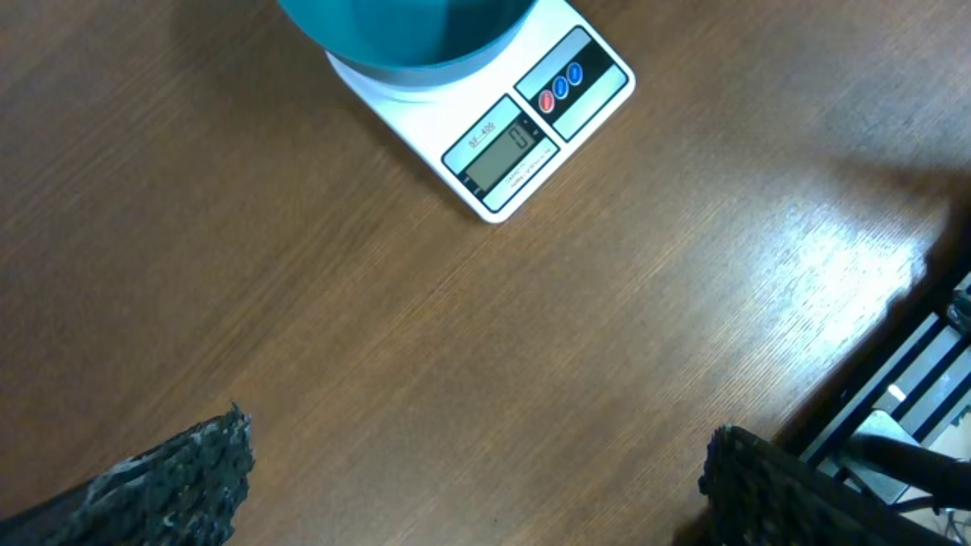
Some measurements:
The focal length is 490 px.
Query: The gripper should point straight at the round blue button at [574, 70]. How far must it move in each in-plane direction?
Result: Right: 63 mm / up: 48 mm
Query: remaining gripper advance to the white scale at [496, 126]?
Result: 287 mm
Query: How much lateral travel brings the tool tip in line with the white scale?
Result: Right: 7 mm
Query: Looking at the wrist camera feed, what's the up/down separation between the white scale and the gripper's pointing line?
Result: Up: 12 mm
